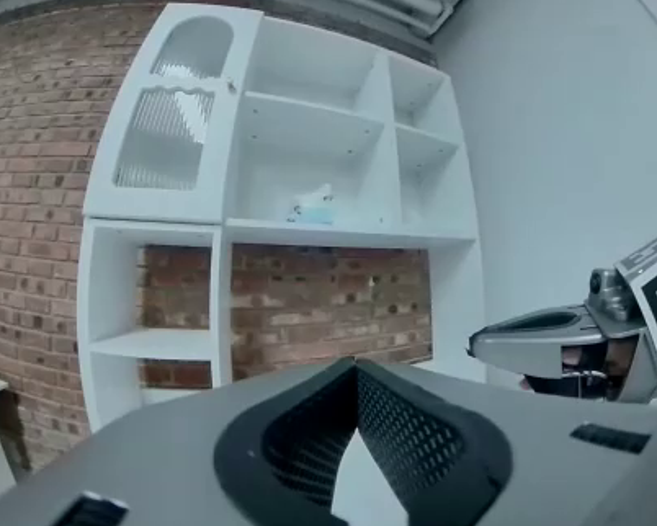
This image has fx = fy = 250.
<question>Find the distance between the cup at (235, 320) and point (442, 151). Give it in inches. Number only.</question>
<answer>cup not found</answer>
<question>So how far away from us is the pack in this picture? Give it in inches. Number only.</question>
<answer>21.2</answer>
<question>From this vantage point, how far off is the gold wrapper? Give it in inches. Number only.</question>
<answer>not visible</answer>
